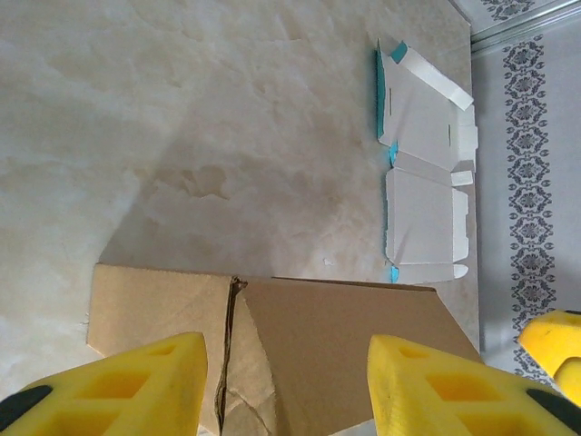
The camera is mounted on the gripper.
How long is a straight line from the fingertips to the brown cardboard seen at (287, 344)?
0.029m.

